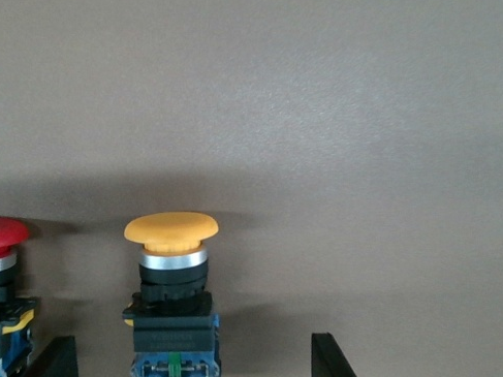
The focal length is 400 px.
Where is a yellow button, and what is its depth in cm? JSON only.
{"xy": [168, 233], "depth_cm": 15.9}
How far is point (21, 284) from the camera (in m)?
0.188
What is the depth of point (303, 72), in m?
0.180
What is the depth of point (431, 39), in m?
0.179
